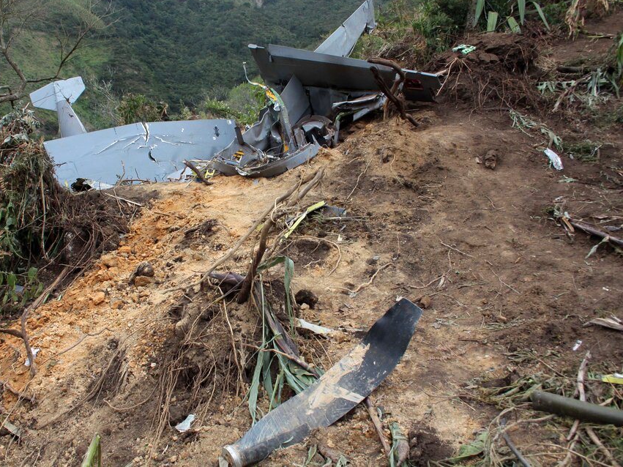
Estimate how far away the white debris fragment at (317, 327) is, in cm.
283.0
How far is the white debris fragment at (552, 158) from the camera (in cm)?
429.3
